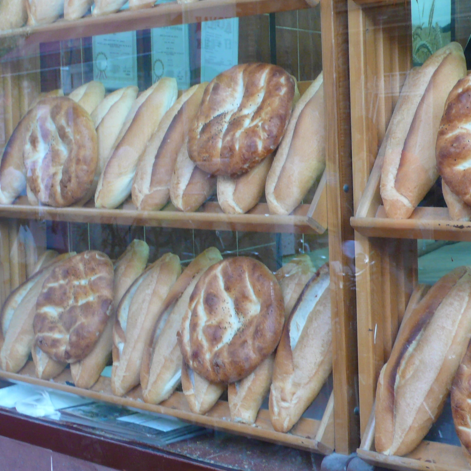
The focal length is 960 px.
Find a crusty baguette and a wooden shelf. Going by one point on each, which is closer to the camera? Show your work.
Crusty baguette: at (428, 355), depth ~ 167.6 cm
Wooden shelf: at (180, 410), depth ~ 188.4 cm
Comparison: 167.6 < 188.4
Closer: crusty baguette
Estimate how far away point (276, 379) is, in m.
1.787
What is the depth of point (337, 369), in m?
1.764
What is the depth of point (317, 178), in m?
1.784
